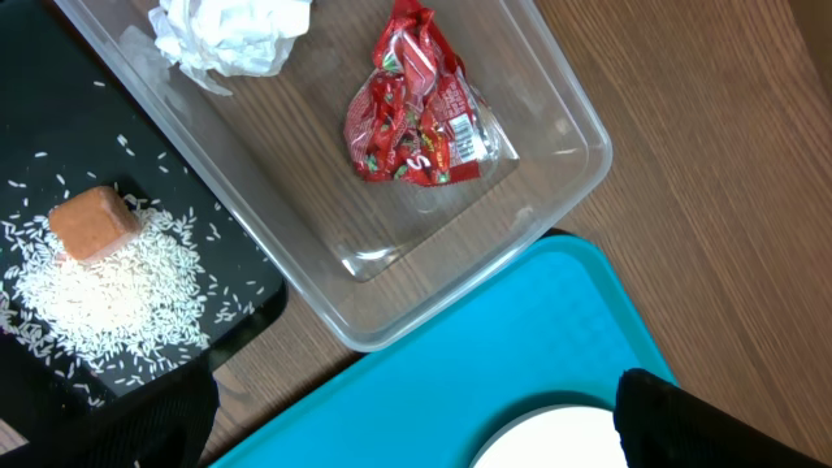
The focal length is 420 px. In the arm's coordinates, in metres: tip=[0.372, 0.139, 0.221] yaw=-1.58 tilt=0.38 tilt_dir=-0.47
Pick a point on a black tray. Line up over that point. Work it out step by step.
Black tray: at (68, 115)
Where the gripper would land: (362, 245)
Error right in the image ~ -0.190 m
Error up in the image ~ 0.088 m
Image right, in the arm's axes = (cos(yaw), sin(yaw)) = (cos(-1.58), sin(-1.58)) = (-0.009, -1.000)
Image up, in the arm's axes = (-sin(yaw), cos(yaw)) = (1.000, -0.009)
Move = error right * image right + error up * image up = -0.190 * (-0.009, -1.000) + 0.088 * (1.000, -0.009) = (0.090, 0.189) m
Goal = tip + move = (0.372, 0.139) + (0.090, 0.189) = (0.462, 0.328) m
Distance to move = sqrt(0.090**2 + 0.189**2) = 0.209 m
Already lined up (within 0.02 m)? 0.209 >= 0.02, so no
